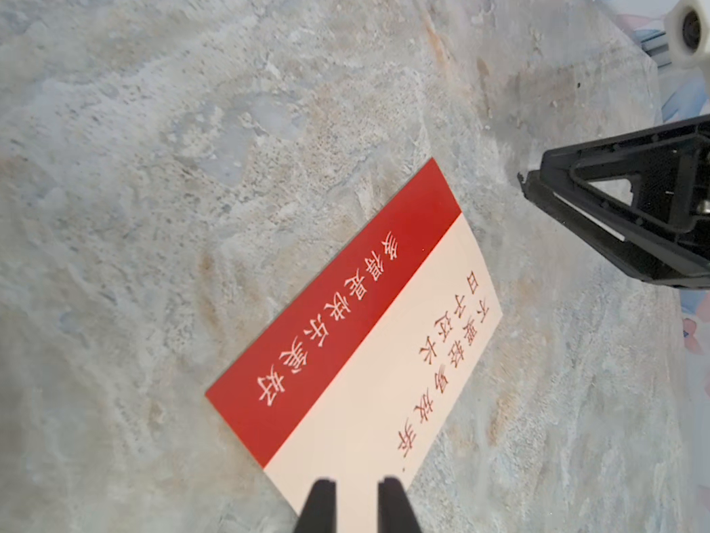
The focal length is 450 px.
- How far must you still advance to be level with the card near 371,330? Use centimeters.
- 8.7 centimeters
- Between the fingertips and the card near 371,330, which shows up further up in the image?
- the card near 371,330
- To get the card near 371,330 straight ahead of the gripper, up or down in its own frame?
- down
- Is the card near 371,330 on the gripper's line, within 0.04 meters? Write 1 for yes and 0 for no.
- 1
